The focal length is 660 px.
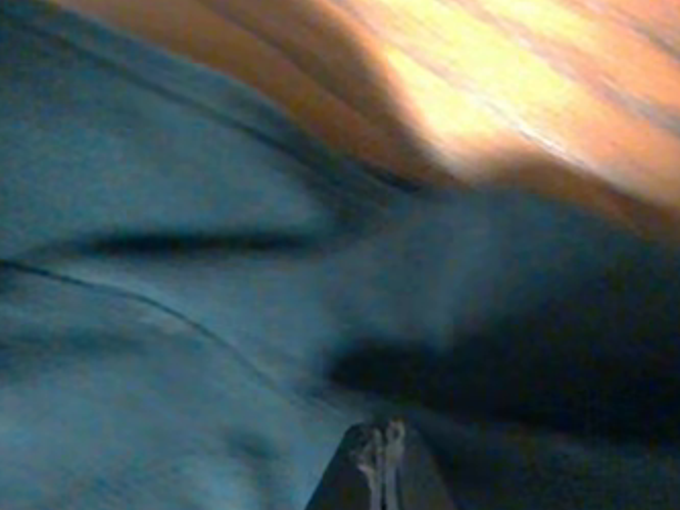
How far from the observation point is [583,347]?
0.403 ft

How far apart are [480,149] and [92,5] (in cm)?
10.2

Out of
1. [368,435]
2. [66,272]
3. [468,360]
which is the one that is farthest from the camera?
[66,272]

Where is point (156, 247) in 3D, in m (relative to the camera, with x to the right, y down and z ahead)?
(-0.044, -0.002, 0.165)

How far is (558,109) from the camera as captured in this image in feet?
0.395

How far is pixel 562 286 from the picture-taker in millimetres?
123

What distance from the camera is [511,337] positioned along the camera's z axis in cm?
12.8

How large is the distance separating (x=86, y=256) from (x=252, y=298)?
51 mm

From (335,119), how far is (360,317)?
42mm

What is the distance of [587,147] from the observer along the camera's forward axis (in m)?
0.119

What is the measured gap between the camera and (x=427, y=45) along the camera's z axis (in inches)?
5.09

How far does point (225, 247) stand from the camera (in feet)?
0.510

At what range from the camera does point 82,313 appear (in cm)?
17.9

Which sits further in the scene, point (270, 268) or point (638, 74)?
point (270, 268)

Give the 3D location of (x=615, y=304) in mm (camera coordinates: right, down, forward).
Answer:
(51, 9, 119)

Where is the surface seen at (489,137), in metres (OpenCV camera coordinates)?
(0.029, -0.023, 0.126)

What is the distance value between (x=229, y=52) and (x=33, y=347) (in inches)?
3.95

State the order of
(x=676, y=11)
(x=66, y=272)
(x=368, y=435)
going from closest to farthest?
1. (x=368, y=435)
2. (x=676, y=11)
3. (x=66, y=272)

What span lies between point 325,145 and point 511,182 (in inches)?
1.58

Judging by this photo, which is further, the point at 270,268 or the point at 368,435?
the point at 270,268

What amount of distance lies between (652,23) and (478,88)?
1.29 inches

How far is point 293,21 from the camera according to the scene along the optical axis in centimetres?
14.1
